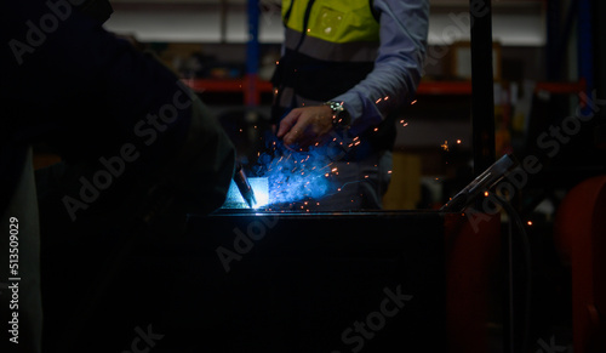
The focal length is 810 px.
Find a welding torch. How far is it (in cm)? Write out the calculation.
Location: (244, 186)
Opposite edges: (236, 164), (252, 205)
Span in the image = √((252 − 236)² + (205 − 164)²) = 44 px
Real span ≈ 8.0 cm
Depth = focal length × real span / span in the image = 810 × 8.0 / 44 = 147.3 cm
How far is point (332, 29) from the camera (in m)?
1.909
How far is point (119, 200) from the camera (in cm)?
129.6
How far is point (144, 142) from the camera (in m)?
1.169
